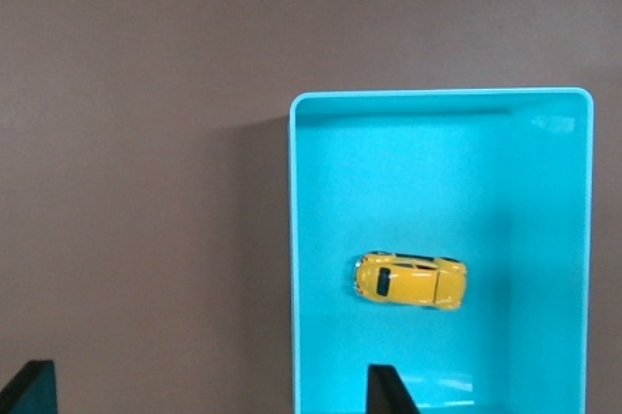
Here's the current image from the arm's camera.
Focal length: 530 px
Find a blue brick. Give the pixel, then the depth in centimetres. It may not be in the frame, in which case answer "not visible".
not visible

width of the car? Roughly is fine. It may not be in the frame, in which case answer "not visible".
5 cm

